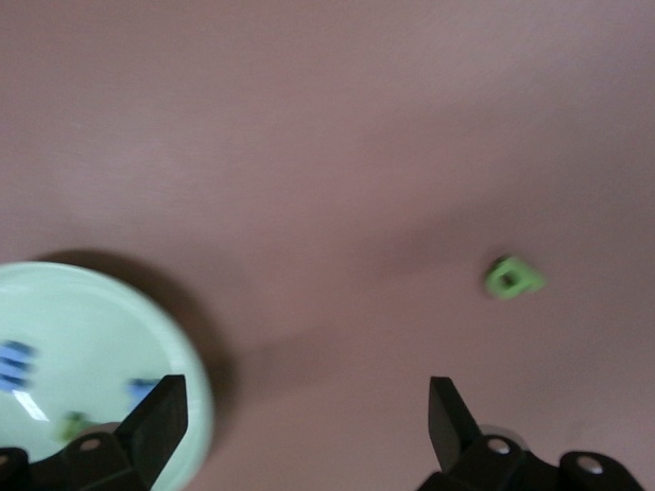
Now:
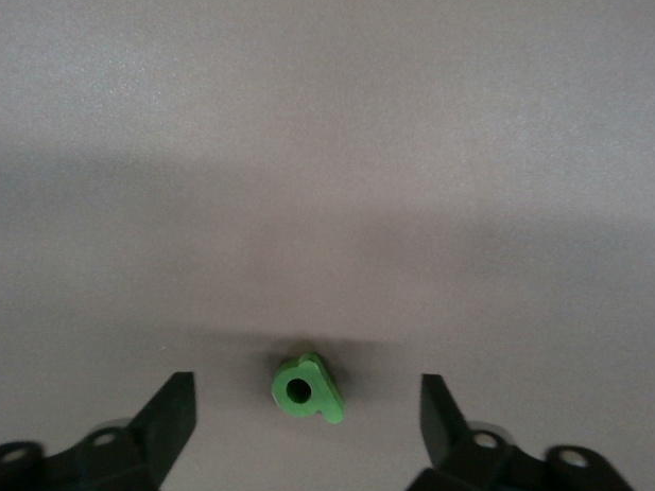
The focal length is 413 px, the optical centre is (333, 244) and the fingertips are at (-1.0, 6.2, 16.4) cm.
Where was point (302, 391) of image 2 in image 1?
[511, 280]
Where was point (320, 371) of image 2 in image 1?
[519, 261]
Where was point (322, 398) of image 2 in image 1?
[526, 278]
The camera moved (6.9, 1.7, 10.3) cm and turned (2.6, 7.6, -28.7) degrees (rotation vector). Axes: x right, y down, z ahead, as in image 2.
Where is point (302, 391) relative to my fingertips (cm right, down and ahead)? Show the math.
In image 1: (511, 280)
Lens distortion: small
Without the rotation = (511, 280) rotated by (-2.6, -7.6, 28.7) degrees = (411, 362)
Disparity in x = 411 − 302 = 109 px
Pixels from centre = 411 − 333 = 78 px
Depth = (focal length × move right − pixels from centre × move ahead) / disparity = (413 × 6.9 − 78 × 10.3) / 109 = (2849.7 − 803.4) / 109 = 2046.3 / 109 = 18.8 cm
Right of the camera = (x − centre x) × depth / focal length = (302 − 333) × 18.8 / 413 = -1.4 cm
Down from the camera = (y − centre y) × depth / focal length = (391 − 244) × 18.8 / 413 = 6.7 cm
Offset = (right, down, depth) − fingertips = (-1.4, 6.7, 18.8) − (-1.0, 6.2, 16.4) = (-0.4, 0.5, 2.4) cm
Would closing now pinch that exact spot? no
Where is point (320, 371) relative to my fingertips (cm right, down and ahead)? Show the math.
In image 1: (519, 261)
Lens distortion: small
Without the rotation = (519, 261) rotated by (-2.6, -7.6, 28.7) degrees = (426, 349)
Disparity in x = 426 − 320 = 106 px
Pixels from centre = 426 − 333 = 93 px
Depth = (focal length × move right − pixels from centre × move ahead) / disparity = (413 × 6.9 − 93 × 10.3) / 106 = (2849.7 − 957.9) / 106 = 1891.8 / 106 = 17.8 cm
Right of the camera = (x − centre x) × depth / focal length = (320 − 333) × 17.8 / 413 = -0.6 cm
Down from the camera = (y − centre y) × depth / focal length = (371 − 244) × 17.8 / 413 = 5.5 cm
Offset = (right, down, depth) − fingertips = (-0.6, 5.5, 17.8) − (-1.0, 6.2, 16.4) = (0.4, -0.7, 1.4) cm
Would closing now pinch that exact spot? maybe
